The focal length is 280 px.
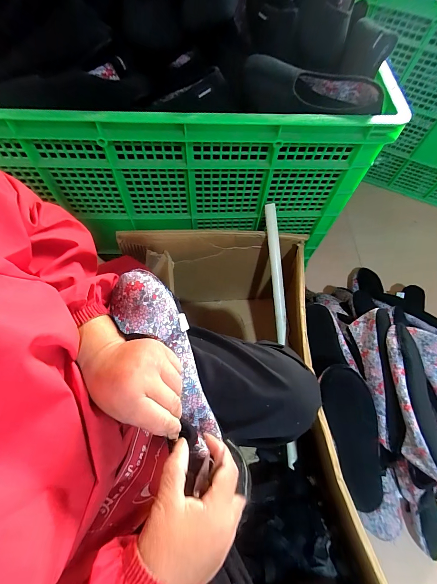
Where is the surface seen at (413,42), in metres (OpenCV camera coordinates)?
(0.521, -0.663, 0.748)

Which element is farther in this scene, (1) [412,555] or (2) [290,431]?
(1) [412,555]

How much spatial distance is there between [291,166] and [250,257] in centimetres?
24.2

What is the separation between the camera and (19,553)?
19.2 centimetres

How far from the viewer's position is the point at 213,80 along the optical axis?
17.39 inches

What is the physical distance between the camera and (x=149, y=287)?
344 millimetres

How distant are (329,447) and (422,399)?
0.181 meters

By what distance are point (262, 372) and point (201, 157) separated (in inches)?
15.51

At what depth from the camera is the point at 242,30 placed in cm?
53.4

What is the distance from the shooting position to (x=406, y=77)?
817 millimetres

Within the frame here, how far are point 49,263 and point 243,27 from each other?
56.6 cm

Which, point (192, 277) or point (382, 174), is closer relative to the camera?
point (192, 277)

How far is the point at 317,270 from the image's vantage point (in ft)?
3.158

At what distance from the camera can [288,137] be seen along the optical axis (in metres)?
0.481

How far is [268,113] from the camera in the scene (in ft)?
1.472

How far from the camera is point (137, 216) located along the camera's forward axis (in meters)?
0.644

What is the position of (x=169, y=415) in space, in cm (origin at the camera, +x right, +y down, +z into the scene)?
(-4.8, 12.1, 27.5)

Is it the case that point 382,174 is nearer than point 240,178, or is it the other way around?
point 240,178

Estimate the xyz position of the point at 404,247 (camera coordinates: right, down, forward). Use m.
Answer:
(0.701, -0.168, 1.056)

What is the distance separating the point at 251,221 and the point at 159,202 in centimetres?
22.0

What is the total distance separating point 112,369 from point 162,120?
38.2 cm

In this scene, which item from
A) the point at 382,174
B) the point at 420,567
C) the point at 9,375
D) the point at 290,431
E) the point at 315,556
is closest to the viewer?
the point at 9,375

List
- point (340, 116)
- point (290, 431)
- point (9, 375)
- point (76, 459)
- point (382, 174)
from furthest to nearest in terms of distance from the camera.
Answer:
point (382, 174)
point (340, 116)
point (290, 431)
point (76, 459)
point (9, 375)
